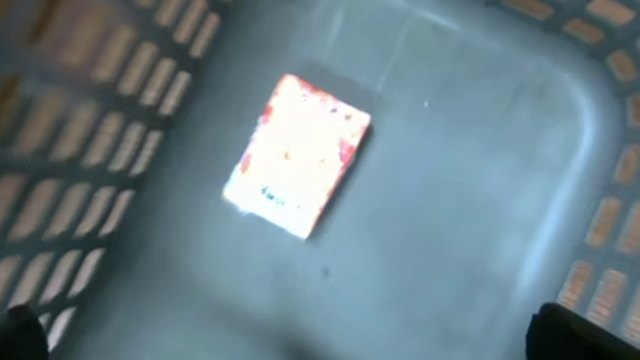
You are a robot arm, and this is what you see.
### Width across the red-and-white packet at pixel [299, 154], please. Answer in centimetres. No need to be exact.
That'd be about 5 centimetres.

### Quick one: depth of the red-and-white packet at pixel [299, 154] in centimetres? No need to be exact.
I'd estimate 24 centimetres.

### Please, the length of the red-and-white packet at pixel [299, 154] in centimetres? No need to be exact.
7 centimetres end to end.

